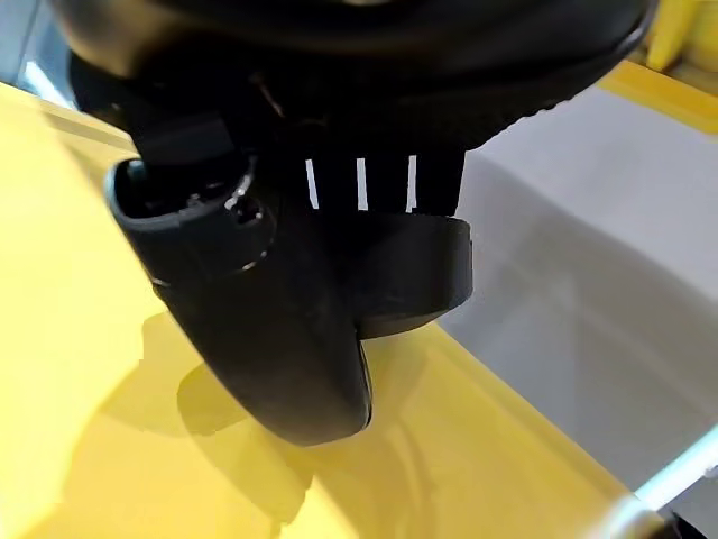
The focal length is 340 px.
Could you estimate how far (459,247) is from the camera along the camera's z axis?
10.2 centimetres

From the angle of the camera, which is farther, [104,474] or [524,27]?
[104,474]

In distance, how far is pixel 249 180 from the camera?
61mm

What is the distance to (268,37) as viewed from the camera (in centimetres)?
5.0

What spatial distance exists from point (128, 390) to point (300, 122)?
0.118 meters

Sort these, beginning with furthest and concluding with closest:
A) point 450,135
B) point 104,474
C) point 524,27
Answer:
point 104,474, point 450,135, point 524,27

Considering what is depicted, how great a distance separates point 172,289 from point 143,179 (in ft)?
0.068

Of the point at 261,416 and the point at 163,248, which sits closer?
the point at 163,248

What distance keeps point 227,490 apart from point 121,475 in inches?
1.23

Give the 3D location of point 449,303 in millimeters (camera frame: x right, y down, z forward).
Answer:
(26, 7, 97)

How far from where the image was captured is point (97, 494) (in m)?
0.092

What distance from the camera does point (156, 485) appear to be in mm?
102

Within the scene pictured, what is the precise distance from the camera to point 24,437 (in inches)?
3.71

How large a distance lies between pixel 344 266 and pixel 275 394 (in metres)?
0.034

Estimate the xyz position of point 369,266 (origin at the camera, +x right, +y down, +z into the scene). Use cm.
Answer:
(0.3, -0.4, 8.8)

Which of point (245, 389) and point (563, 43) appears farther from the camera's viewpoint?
point (245, 389)

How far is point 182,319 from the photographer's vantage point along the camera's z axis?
2.68 inches

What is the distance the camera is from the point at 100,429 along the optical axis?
10.7 centimetres

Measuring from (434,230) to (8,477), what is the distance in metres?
0.129

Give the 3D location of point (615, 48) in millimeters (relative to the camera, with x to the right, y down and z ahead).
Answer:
(42, -37, 54)

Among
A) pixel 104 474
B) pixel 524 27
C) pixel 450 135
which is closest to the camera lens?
pixel 524 27

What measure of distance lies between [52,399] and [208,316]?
0.085 meters

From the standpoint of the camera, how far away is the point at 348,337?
83 millimetres
